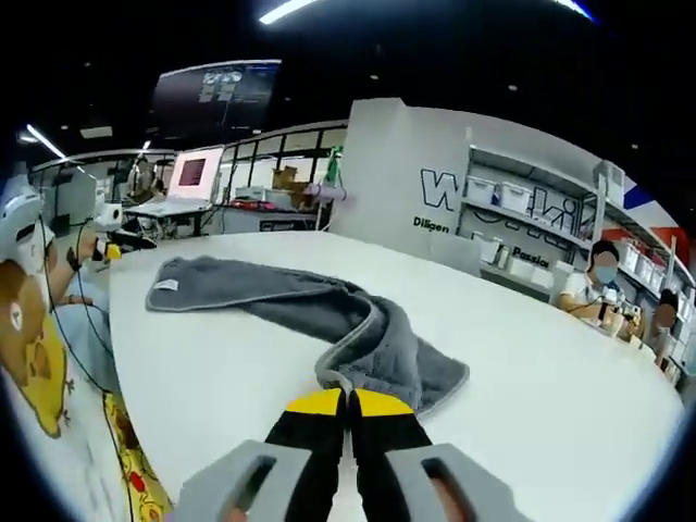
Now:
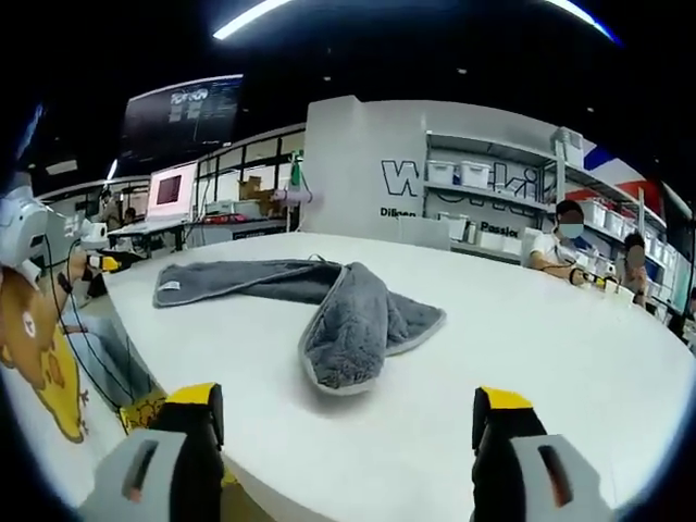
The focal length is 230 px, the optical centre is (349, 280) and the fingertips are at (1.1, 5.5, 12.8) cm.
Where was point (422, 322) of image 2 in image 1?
[441, 383]
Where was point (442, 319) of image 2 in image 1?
[464, 379]
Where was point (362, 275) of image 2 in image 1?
[394, 320]
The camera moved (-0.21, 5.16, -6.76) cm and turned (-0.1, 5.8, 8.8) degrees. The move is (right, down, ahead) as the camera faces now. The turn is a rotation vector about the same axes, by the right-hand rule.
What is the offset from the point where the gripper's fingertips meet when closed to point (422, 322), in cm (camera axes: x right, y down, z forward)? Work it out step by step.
Match in image 1: (441, 383)
Lens distortion: too large to triangulate
Depth by eye ~ 33.1 cm
Right of the camera ~ 11.0 cm
Down from the camera ~ 6.3 cm
Offset = (right, down, depth) - fingertips = (11.0, 6.3, 33.1) - (1.1, 5.5, 12.8) = (9.9, 0.8, 20.3) cm
Between the fingers? no
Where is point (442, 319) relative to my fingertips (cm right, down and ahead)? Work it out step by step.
Match in image 1: (464, 379)
Lens distortion: too large to triangulate
Depth by eye ~ 34.3 cm
Right of the camera ~ 14.8 cm
Down from the camera ~ 6.2 cm
Offset = (right, down, depth) - fingertips = (14.8, 6.2, 34.3) - (1.1, 5.5, 12.8) = (13.7, 0.7, 21.5) cm
Between the fingers? no
